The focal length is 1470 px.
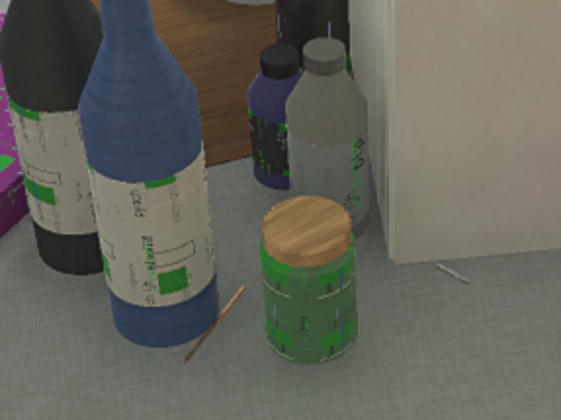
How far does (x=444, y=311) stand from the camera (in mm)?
1068

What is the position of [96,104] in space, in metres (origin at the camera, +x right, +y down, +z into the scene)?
(-0.114, -0.067, 0.942)

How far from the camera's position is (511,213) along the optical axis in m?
1.084

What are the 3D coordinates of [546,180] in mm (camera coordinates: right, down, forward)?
(194, -21, 1065)

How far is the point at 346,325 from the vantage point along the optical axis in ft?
3.347

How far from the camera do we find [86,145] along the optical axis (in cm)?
96.7

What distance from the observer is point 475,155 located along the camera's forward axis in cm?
104.5

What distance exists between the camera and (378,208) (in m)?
1.161

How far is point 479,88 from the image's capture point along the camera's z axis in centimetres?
100.7

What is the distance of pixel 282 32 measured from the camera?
1.192m

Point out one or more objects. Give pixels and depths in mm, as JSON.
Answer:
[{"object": "jar", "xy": [309, 280], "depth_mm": 977}, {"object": "bottle", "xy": [329, 133], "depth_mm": 1060}]
